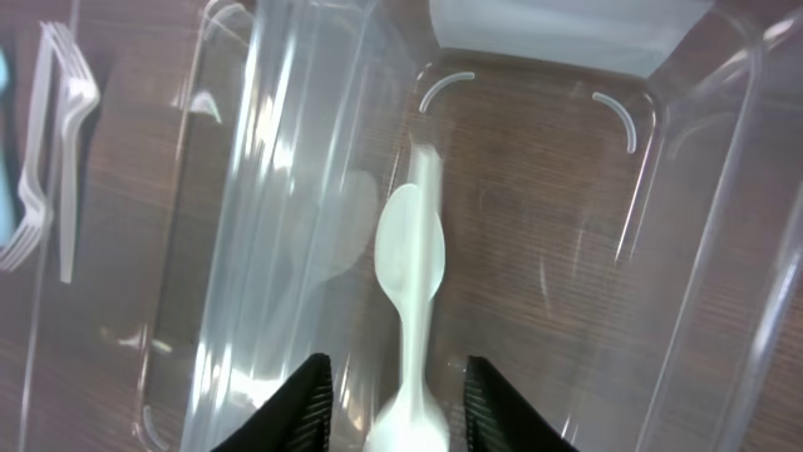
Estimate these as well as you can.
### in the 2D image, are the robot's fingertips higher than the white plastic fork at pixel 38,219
No

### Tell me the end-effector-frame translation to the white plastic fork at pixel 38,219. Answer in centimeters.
Left by 25.1 cm; down by 4.1 cm; forward by 18.2 cm

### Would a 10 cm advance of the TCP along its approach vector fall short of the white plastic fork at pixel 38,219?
Yes

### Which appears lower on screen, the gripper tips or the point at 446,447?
The point at 446,447

